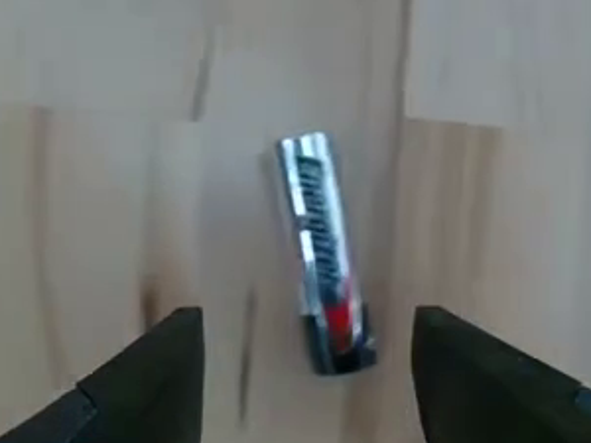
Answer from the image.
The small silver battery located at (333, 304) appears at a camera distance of 5.3 inches.
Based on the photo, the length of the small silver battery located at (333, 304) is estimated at 2.0 inches.
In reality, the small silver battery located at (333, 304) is 0.4 inches wide.
